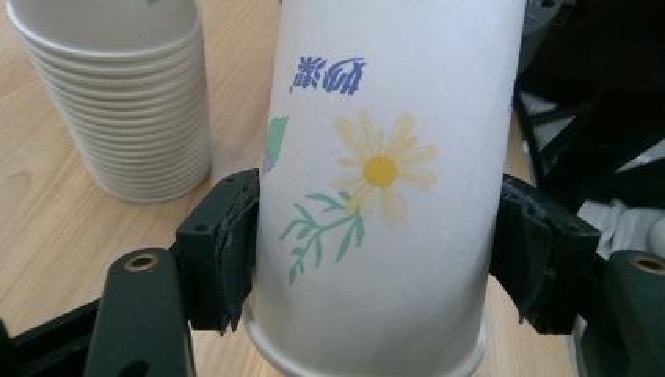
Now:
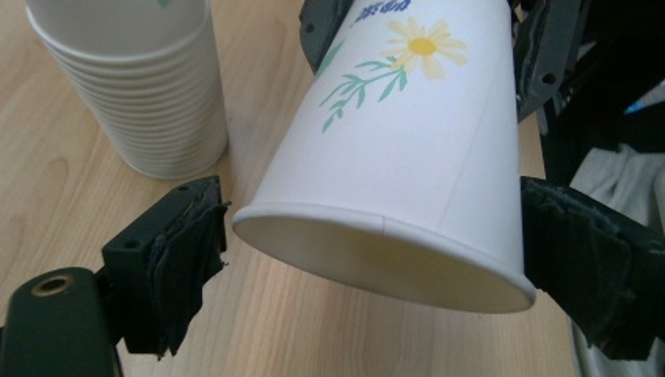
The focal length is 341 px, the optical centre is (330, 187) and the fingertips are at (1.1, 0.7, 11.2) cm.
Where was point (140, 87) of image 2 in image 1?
[118, 88]
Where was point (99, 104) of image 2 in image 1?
[70, 106]
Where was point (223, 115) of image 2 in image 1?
[207, 138]
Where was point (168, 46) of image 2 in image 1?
[154, 46]
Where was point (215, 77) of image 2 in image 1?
[202, 93]
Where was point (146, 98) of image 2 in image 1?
[123, 102]
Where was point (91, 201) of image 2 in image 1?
[48, 220]
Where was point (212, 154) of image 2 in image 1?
[191, 179]
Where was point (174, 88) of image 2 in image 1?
[156, 95]
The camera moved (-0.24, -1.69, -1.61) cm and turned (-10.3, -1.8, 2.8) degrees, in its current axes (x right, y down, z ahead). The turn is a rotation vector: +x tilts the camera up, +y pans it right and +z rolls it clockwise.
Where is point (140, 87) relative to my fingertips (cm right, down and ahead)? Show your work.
Match in image 1: (118, 88)
Lens distortion: small
Without the rotation = (118, 88) rotated by (10.3, 1.8, -2.8) degrees = (112, 31)
Parallax in y = 31 - 87 = -56 px
Pixels from centre = 31 - 187 = -156 px
Depth = (focal length * move down - pixels from centre * move ahead) / parallax = (341 * (-1.69) - (-156) * (-1.61)) / (-56) = (-576.29 - 251.16) / (-56) = -827.45 / (-56) = 14.8 cm
Right of the camera = (x - centre x) * depth / focal length = (140 - 330) * 14.8 / 341 = -8.2 cm
Down from the camera = (y - centre y) * depth / focal length = (87 - 187) * 14.8 / 341 = -4.3 cm
From the fingertips = (right, down, depth) - fingertips = (-8.2, -4.3, 14.8) - (1.1, 0.7, 11.2) = (-9.3, -5.0, 3.6) cm
Would closing now pinch that exact spot? no
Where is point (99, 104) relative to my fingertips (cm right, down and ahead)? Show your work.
Match in image 1: (70, 106)
Lens distortion: small
Without the rotation = (70, 106) rotated by (10.3, 1.8, -2.8) degrees = (67, 54)
Parallax in y = 54 - 104 = -50 px
Pixels from centre = 54 - 187 = -133 px
Depth = (focal length * move down - pixels from centre * move ahead) / parallax = (341 * (-1.69) - (-133) * (-1.61)) / (-50) = (-576.29 - 214.13) / (-50) = -790.42 / (-50) = 15.8 cm
Right of the camera = (x - centre x) * depth / focal length = (99 - 330) * 15.8 / 341 = -10.7 cm
Down from the camera = (y - centre y) * depth / focal length = (104 - 187) * 15.8 / 341 = -3.8 cm
From the fingertips = (right, down, depth) - fingertips = (-10.7, -3.8, 15.8) - (1.1, 0.7, 11.2) = (-11.8, -4.5, 4.6) cm
Would closing now pinch that exact spot? no
